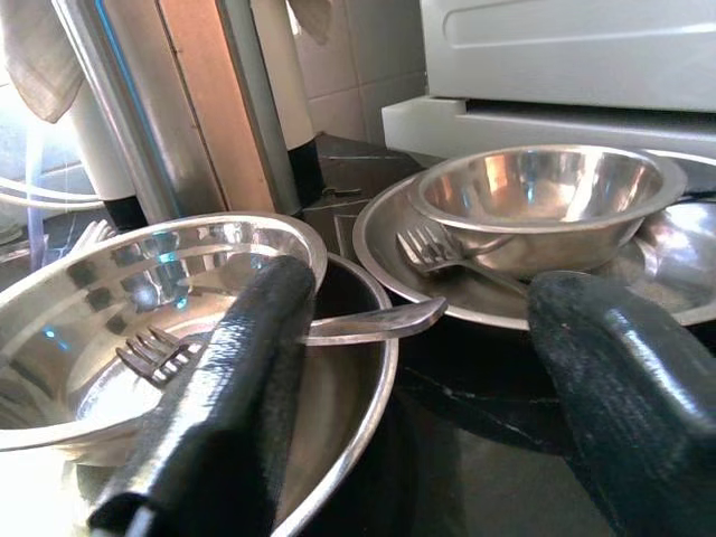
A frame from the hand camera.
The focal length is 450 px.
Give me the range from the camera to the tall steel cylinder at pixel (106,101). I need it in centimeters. roughly 27.9 cm
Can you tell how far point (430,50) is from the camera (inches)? roughly 18.4 in
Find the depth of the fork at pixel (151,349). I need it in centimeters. roughly 18.8 cm
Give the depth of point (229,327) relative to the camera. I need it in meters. roughly 0.069 m
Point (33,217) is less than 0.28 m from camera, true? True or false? false
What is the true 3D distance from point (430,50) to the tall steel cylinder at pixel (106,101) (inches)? roughly 12.6 in
